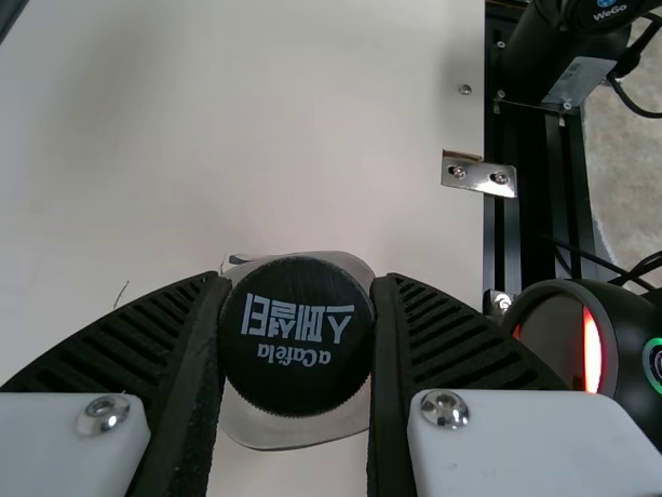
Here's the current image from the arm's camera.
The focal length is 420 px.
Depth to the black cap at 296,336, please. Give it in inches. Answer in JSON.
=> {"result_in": 4.1}
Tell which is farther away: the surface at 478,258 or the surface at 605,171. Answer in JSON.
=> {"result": "surface at 605,171"}
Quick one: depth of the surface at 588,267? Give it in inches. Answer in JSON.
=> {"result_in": 14.3}
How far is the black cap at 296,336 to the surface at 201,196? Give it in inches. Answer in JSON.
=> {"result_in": 10.8}
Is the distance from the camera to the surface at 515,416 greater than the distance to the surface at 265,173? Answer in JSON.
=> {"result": false}
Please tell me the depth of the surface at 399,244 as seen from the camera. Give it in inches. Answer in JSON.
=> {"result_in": 13.8}
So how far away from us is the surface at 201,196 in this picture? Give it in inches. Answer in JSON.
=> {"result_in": 13.8}
